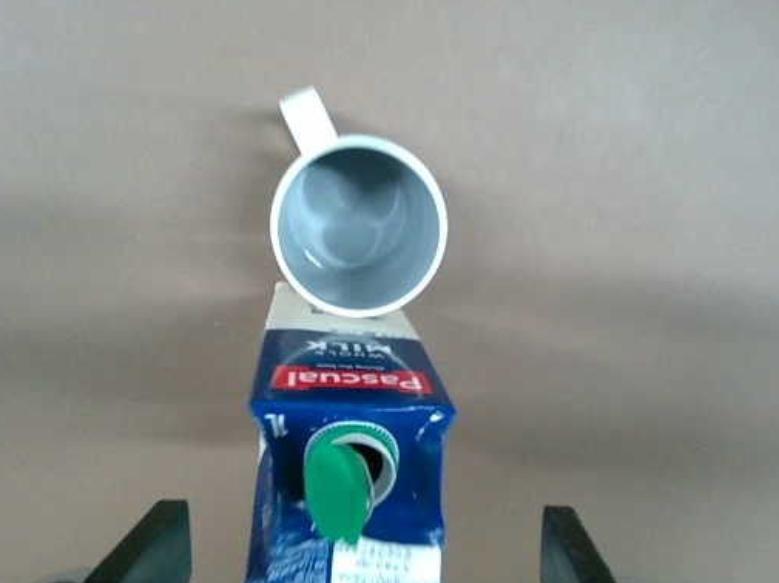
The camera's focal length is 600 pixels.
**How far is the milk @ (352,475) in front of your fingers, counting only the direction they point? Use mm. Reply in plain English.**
Projected onto the approach axis, the distance from the fingertips to the milk @ (352,475) comes to 17 mm.

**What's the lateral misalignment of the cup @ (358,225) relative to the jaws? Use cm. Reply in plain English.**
With respect to the gripper tips, the lateral displacement of the cup @ (358,225) is 1.8 cm left.

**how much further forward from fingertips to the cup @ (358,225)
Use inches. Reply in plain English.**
Along where the gripper points, the separation between its tips and the cup @ (358,225) is 8.2 in.

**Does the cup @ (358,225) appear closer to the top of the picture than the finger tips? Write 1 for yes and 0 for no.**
1.

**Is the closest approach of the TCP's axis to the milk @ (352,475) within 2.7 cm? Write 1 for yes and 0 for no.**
1

